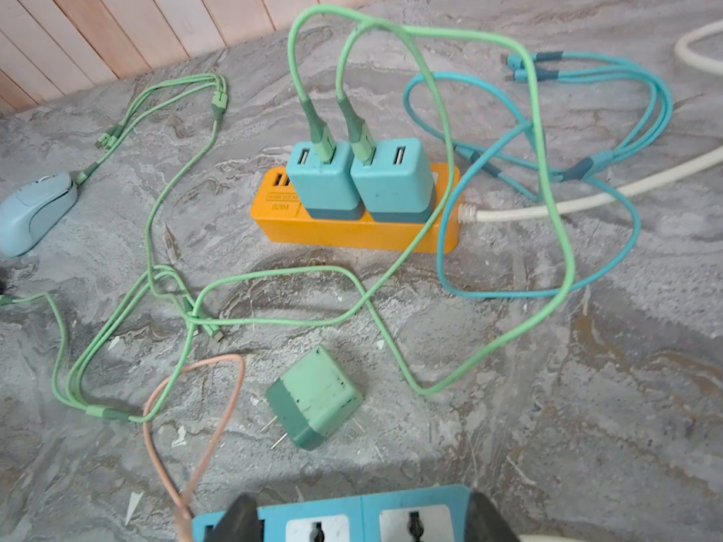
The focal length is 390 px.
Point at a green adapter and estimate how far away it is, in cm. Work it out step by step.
Pixel: (313, 396)
Edge pixels: (283, 425), (343, 372)
Apparent size = sqrt((343 - 283)^2 + (425 - 372)^2) = 80 px
True size ≈ 4.6 cm
Distance = focal length * true size / apparent size = 390 * 4.6 / 80 = 22.4 cm
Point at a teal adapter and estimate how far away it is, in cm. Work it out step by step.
Pixel: (395, 183)
Edge pixels: (379, 143), (411, 223)
Apparent size = sqrt((411 - 379)^2 + (223 - 143)^2) = 86 px
True size ≈ 4.9 cm
Distance = focal length * true size / apparent size = 390 * 4.9 / 86 = 22.2 cm
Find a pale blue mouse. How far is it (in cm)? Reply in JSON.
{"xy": [31, 210], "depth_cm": 43.6}
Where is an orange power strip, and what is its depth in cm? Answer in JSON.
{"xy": [278, 213], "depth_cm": 30.3}
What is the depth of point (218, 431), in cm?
27.5
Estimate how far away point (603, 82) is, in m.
0.297
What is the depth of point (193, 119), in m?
0.463
